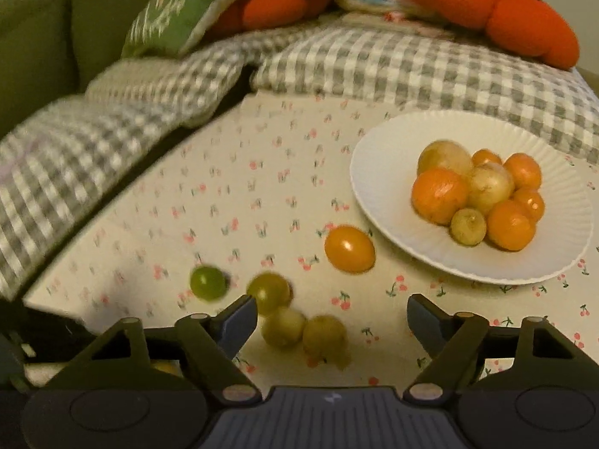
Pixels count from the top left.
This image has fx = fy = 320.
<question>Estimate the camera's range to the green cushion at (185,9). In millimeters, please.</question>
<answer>roughly 399 mm</answer>
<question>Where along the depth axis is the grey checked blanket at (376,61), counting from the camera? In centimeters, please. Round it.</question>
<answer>roughly 38 cm</answer>
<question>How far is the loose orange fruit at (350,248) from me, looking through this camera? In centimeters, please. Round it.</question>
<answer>roughly 22 cm</answer>
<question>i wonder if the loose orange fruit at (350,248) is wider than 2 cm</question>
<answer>yep</answer>
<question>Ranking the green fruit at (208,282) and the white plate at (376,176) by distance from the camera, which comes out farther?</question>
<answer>the white plate</answer>
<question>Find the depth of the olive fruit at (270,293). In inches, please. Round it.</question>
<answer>roughly 8 in</answer>
